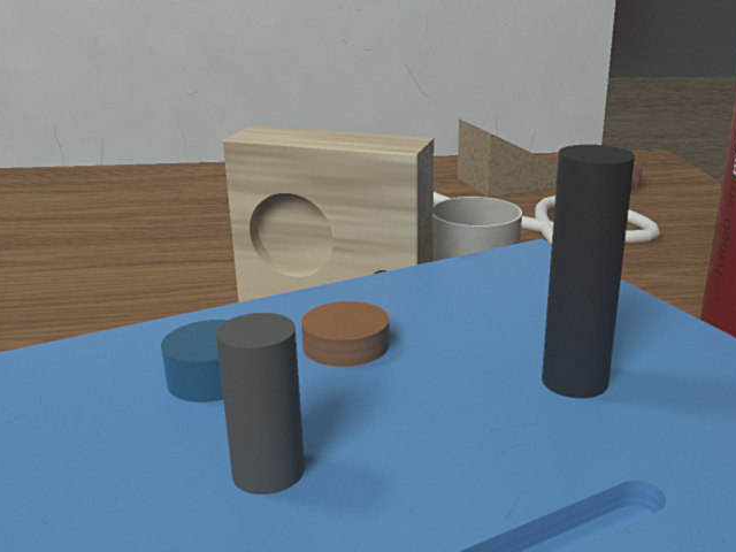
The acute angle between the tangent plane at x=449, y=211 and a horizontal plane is 90 degrees.
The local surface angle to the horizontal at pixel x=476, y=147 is 90 degrees.
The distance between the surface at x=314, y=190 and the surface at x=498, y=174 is 185mm.
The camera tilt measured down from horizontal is 23 degrees.
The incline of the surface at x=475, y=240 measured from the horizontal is 89 degrees.
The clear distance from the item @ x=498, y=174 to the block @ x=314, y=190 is 148mm.
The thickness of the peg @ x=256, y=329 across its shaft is 15mm.
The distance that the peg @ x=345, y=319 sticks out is 8mm.
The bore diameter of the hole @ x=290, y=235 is 32mm.
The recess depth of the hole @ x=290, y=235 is 6mm.
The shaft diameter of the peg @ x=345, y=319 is 24mm.
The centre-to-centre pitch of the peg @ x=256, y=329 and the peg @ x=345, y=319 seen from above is 57mm.
